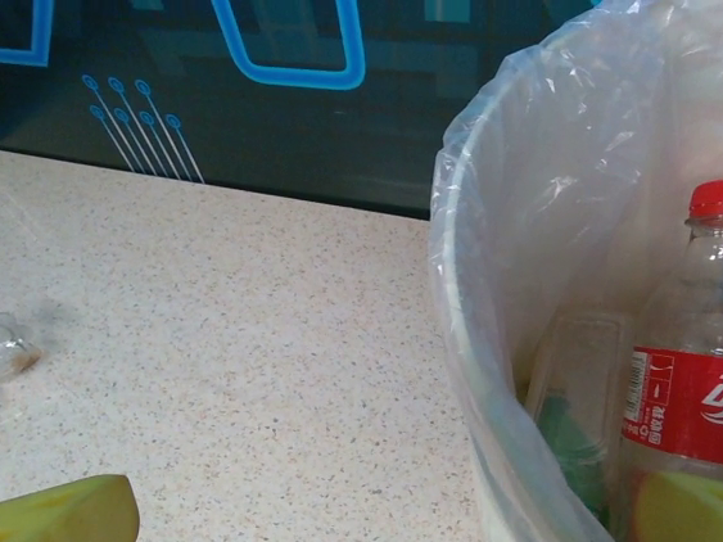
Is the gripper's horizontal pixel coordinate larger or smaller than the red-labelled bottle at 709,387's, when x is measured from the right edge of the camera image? Larger.
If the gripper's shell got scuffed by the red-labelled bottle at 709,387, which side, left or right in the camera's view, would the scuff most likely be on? Right.
